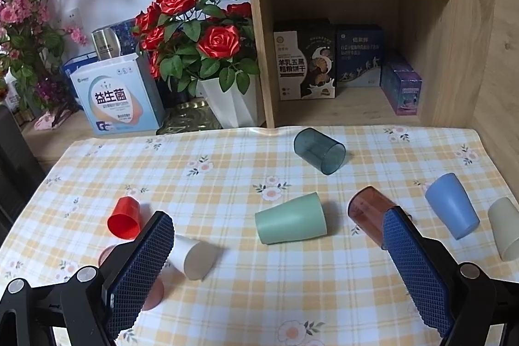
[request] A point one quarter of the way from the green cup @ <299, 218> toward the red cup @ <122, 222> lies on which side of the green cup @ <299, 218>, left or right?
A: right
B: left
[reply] B
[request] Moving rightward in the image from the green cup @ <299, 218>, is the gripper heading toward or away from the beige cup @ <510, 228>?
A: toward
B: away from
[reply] A
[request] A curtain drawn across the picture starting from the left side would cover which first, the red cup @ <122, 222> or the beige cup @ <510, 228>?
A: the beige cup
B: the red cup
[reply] B
